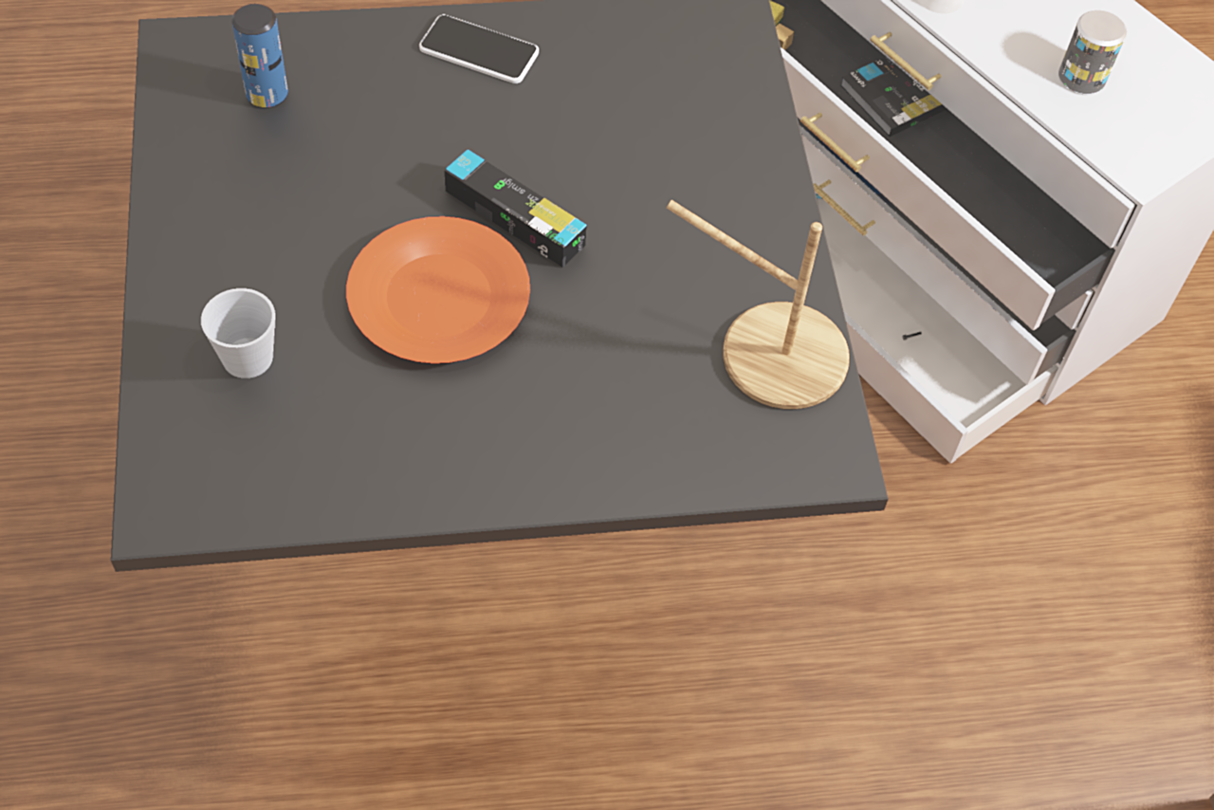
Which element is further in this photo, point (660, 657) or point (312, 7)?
point (312, 7)

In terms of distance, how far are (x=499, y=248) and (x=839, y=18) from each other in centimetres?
116.3

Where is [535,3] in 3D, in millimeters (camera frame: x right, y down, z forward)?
(-96, -540, 2232)

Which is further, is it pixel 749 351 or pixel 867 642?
pixel 867 642

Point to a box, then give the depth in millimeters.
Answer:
[515,208], 1983 millimeters

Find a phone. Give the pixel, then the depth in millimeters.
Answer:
(479,48), 2169 millimeters

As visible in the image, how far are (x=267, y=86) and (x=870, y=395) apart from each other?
123.5cm

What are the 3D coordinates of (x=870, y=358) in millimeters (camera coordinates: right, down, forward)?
(446, -79, 2809)

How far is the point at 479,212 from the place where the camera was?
2026mm

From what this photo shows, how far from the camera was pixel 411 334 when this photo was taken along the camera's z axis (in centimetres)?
191.8

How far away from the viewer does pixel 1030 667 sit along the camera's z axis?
258.8 cm

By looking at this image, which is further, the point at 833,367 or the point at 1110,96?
the point at 1110,96

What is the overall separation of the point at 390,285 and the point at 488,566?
793mm

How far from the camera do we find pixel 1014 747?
251.3 cm

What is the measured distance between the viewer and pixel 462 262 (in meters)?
1.98

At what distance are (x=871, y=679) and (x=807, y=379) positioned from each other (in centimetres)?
82.4

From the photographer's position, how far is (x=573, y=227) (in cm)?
197.1

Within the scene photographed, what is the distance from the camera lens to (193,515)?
1782 mm

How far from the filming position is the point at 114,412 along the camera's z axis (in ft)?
9.07
